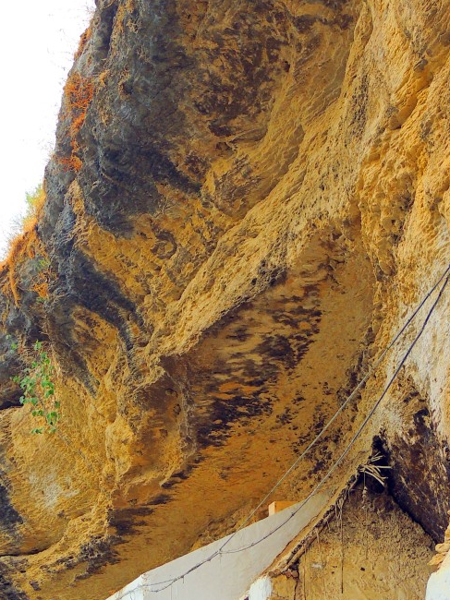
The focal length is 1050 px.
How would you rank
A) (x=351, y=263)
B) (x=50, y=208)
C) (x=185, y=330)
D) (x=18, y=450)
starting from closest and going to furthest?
(x=351, y=263) < (x=185, y=330) < (x=50, y=208) < (x=18, y=450)

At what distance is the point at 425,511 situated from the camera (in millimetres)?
12438

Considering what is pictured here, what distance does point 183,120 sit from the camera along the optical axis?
13.9 metres

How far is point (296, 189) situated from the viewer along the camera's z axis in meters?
12.9

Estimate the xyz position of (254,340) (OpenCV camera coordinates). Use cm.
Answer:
(38, 52, 1353)

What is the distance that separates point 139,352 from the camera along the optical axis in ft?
52.1

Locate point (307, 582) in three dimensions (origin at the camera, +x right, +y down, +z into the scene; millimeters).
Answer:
(991, 3417, 12582)

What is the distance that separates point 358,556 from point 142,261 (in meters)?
5.43

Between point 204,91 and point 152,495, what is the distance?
7.08m

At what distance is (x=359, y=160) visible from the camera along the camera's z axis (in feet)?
36.2

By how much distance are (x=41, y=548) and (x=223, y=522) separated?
18.9 feet

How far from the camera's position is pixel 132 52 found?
45.2 feet

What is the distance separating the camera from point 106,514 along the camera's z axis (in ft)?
61.3

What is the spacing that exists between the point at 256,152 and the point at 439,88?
415 cm

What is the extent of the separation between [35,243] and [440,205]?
34.3ft

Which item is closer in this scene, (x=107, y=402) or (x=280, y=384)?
(x=280, y=384)

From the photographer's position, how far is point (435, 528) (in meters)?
12.5

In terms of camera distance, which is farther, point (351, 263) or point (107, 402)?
point (107, 402)

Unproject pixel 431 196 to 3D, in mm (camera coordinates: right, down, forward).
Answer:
(1890, -949, 9569)

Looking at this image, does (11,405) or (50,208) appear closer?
(50,208)

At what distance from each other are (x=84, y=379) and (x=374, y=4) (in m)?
9.44

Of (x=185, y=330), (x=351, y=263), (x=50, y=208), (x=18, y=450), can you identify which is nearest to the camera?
(x=351, y=263)

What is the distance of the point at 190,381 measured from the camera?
572 inches
